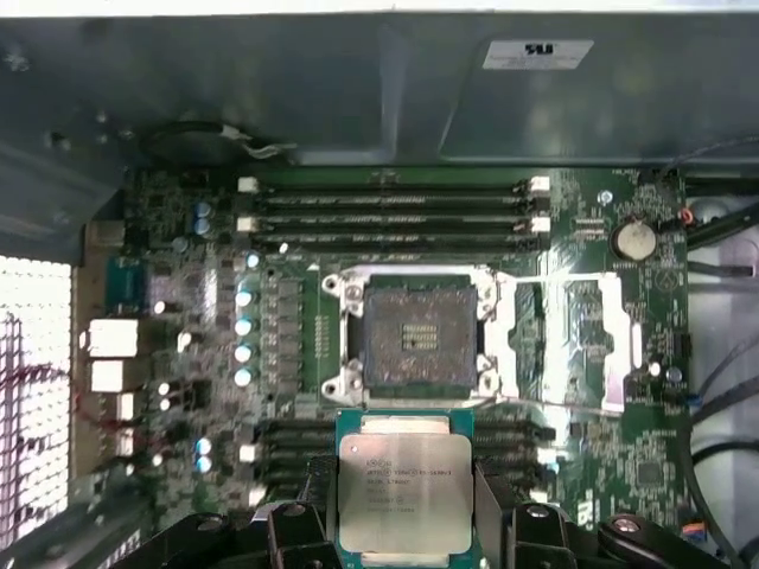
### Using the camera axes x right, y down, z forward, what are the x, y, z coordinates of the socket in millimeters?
(21, 24, 247)

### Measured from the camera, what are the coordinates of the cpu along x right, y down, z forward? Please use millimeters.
(8, 63, 149)

